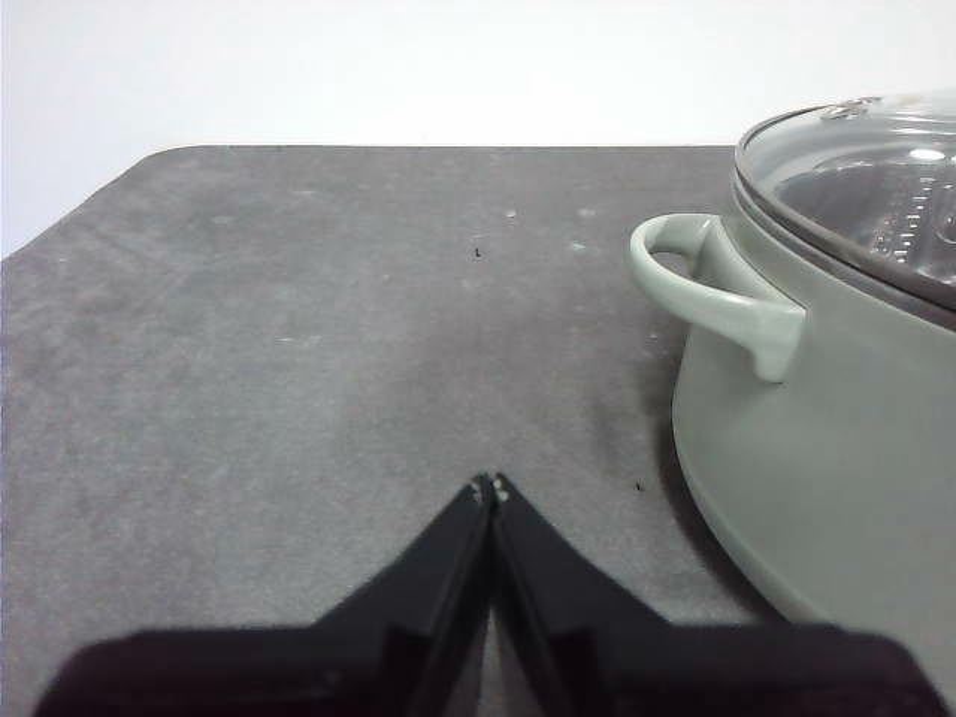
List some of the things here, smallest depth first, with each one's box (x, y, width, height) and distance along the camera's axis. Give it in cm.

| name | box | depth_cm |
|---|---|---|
| light green pot | [630, 199, 326, 503] | 19.1 |
| glass lid | [736, 88, 220, 223] | 29.3 |

